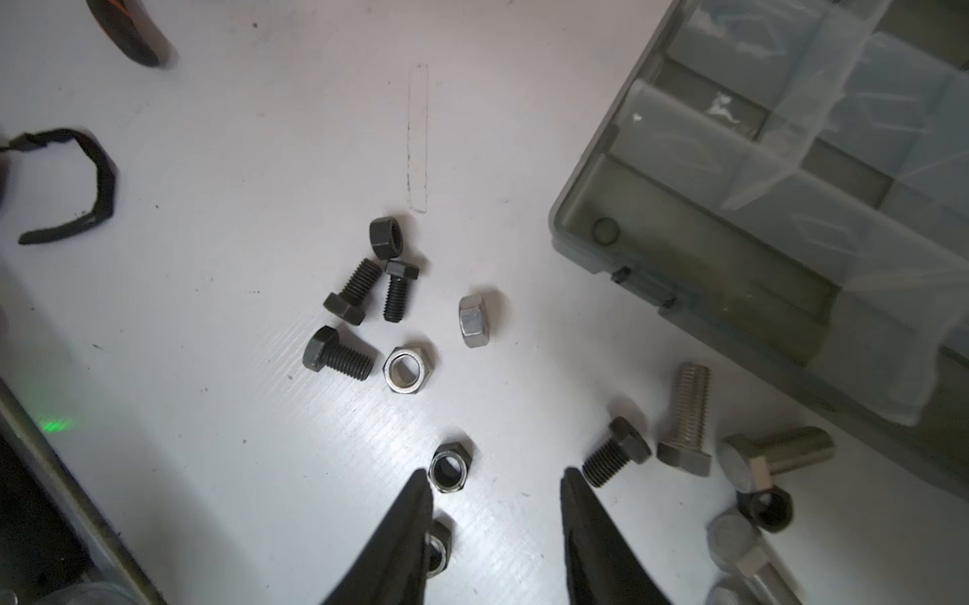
(1) How far should the end effector advance along its axis to be level with the silver screws at column 684, row 413, in mm?
Solution: Approx. 72 millimeters.
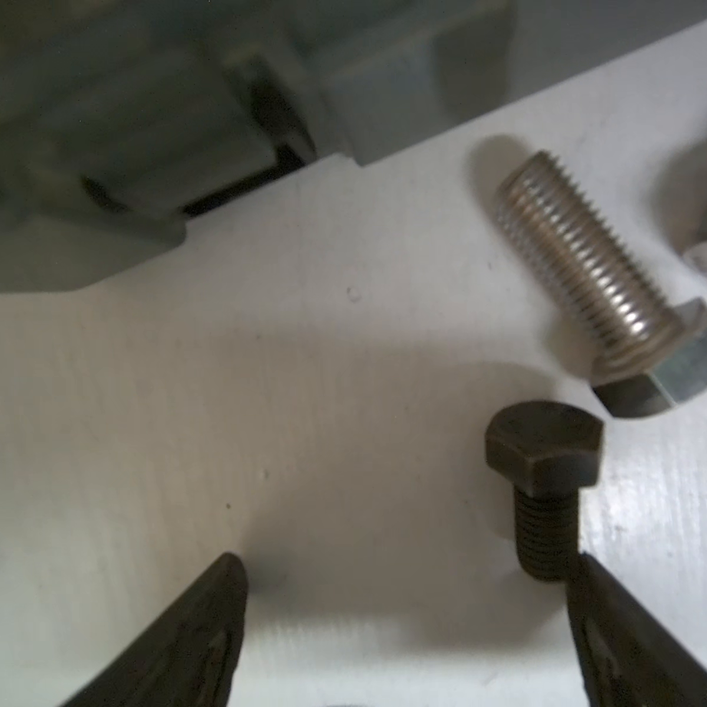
(2) How far should the end effector advance along its axis to be level with the loose silver screws at column 597, row 269, in mm?
Solution: Approx. 12 millimeters.
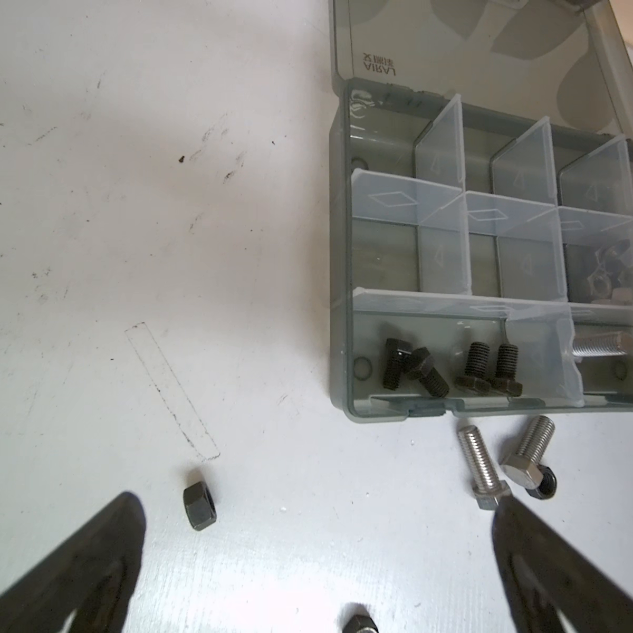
(3) How far should the end effector advance along its axis to be level with the black nut, in mm?
Solution: Approx. 65 millimeters.
